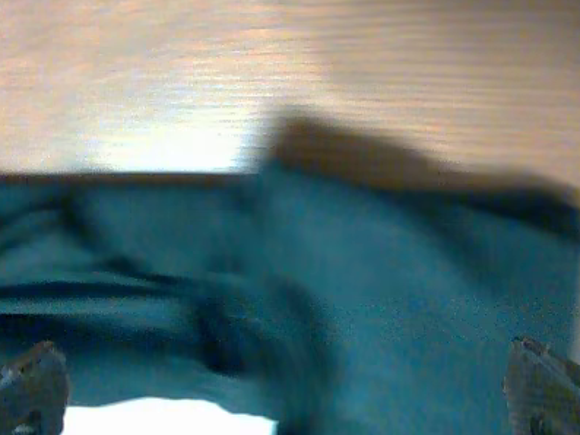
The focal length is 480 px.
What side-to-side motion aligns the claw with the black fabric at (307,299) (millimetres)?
right 12 millimetres
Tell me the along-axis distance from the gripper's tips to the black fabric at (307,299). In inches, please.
roughly 4.9 inches
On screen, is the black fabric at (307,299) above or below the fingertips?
above
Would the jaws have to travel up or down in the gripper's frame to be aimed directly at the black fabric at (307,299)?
down
